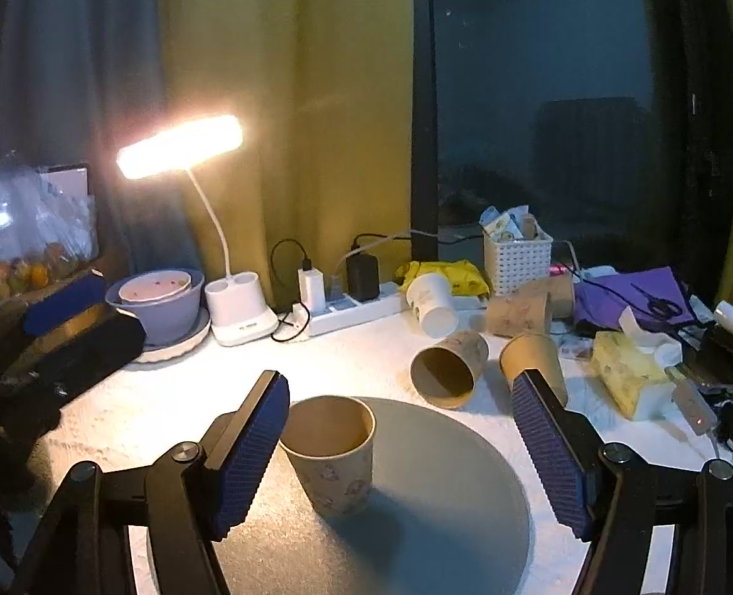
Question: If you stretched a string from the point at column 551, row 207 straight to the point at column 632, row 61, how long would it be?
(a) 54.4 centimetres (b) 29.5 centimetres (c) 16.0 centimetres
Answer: a

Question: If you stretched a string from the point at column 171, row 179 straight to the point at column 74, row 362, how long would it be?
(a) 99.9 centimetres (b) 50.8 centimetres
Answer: b

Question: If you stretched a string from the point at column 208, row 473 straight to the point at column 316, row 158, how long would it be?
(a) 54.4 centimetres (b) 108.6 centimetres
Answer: a

